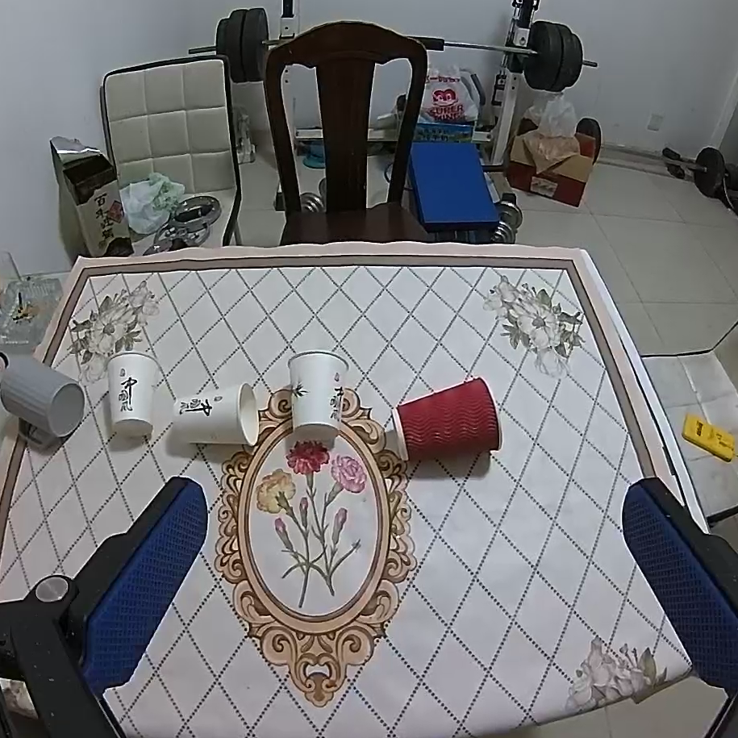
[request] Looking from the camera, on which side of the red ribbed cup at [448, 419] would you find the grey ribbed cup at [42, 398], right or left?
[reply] left
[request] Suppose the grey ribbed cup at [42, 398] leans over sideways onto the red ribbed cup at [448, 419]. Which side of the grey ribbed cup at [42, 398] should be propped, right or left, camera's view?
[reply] right
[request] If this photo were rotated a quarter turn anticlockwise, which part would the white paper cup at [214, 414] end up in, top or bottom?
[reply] bottom
